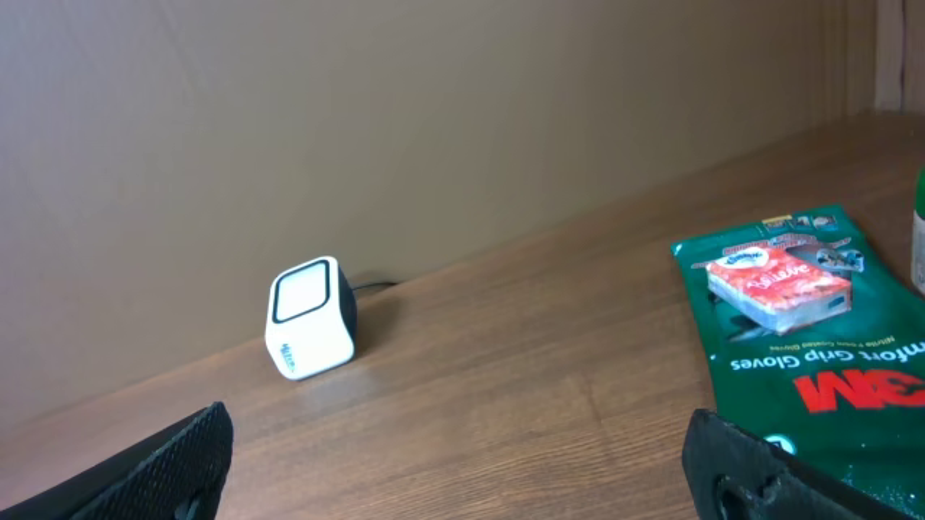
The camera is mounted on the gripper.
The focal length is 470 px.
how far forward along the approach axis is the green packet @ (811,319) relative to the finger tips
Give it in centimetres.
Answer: 19.6 cm
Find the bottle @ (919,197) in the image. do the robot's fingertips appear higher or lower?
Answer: lower
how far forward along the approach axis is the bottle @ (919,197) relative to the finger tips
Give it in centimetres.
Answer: 21.7 cm
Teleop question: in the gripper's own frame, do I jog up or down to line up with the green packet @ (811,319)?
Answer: down
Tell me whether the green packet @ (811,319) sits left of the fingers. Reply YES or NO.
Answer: NO
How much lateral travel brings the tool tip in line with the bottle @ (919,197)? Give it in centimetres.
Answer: 29.3 cm to the right
